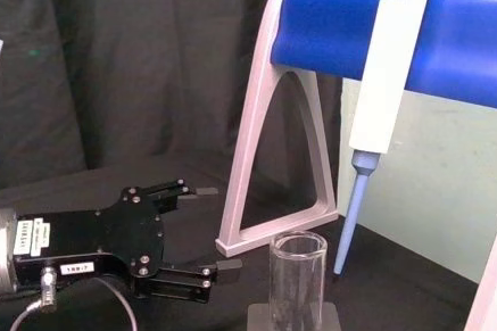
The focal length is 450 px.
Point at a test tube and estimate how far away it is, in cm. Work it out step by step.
Location: (295, 324)
Edges: (271, 319), (321, 319)
Size in pixels = 321 − 271 = 50 px
Physical size ≈ 1.6 cm
Depth = focal length × physical size / size in pixels = 450 × 1.6 / 50 = 14.4 cm
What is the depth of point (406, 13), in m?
0.288
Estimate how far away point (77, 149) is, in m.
0.703
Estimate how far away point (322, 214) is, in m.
0.581
